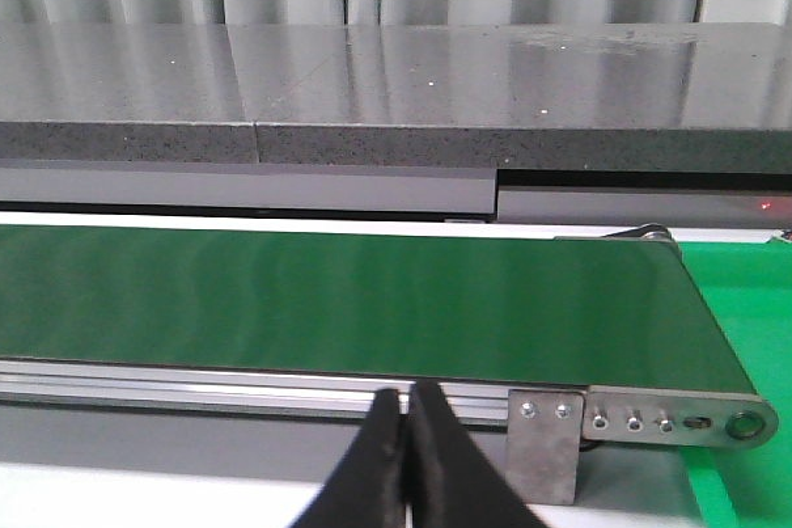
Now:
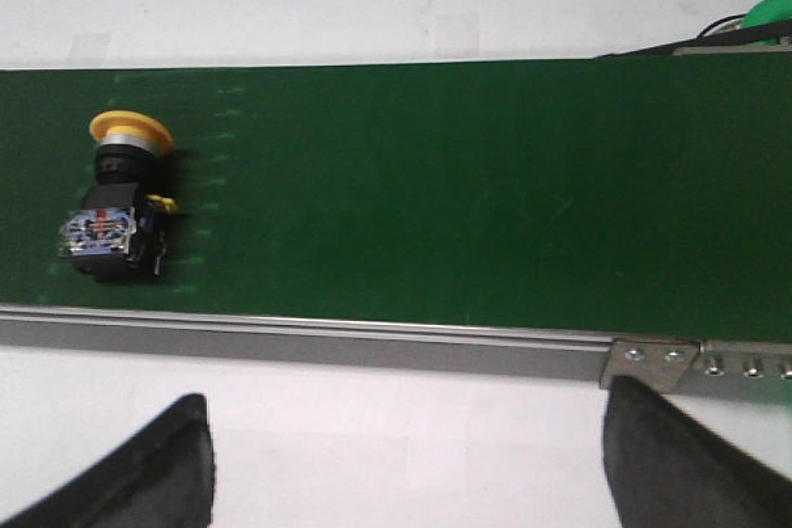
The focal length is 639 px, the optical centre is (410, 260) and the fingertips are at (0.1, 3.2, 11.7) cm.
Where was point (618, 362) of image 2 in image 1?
[515, 421]
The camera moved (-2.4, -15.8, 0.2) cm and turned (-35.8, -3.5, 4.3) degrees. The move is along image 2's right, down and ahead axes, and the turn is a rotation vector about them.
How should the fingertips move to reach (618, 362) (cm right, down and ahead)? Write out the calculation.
Same point in image 1: (515, 421)
Lens distortion: small
Without the rotation = (515, 421) rotated by (35.8, 3.5, -4.3) degrees = (559, -5)
Shift in y = -5 − 362 = -367 px
Pixels from centre = -5 − 260 = -265 px
Depth = (focal length × move down − pixels from centre × move ahead) ÷ shift = (639 × (-15.8) − (-265) × 0.2) ÷ (-367) = (-10096.2 − (-53)) ÷ (-367) = -10043.2 ÷ (-367) = 27.4 cm
Right of the camera = (x − centre x) × depth ÷ focal length = (618 − 410) × 27.4 ÷ 639 = 8.9 cm
Down from the camera = (y − centre y) × depth ÷ focal length = (362 − 260) × 27.4 ÷ 639 = 4.4 cm
From the fingertips = (right, down, depth) − fingertips = (8.9, 4.4, 27.4) − (0.1, 3.2, 11.7) = (8.8, 1.2, 15.7) cm
Between the fingers? no
